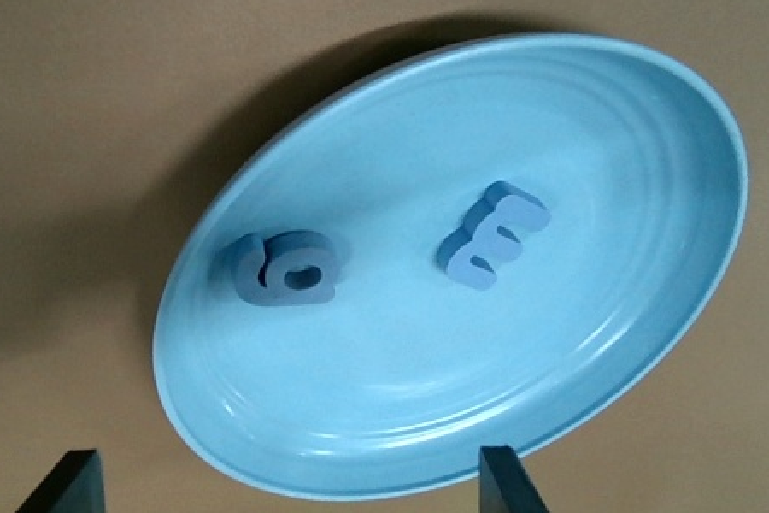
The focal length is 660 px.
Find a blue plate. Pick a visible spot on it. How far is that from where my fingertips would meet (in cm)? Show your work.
Where the fingertips would meet: pixel (293, 459), depth ≈ 16.4 cm
Blue plate: pixel (301, 412), depth ≈ 24.4 cm
Ahead = object depth − fingertip depth = 24.4 − 16.4 = 8.0 cm
Right of the fingertips ≈ -0.2 cm
Down from the fingertips ≈ 1.2 cm
Distance = √(ahead² + right² + down²) = √(8.0² + (-0.2)² + 1.2²) = 8.1 cm
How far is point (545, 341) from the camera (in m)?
0.26
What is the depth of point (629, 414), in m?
0.33
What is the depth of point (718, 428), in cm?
36.8
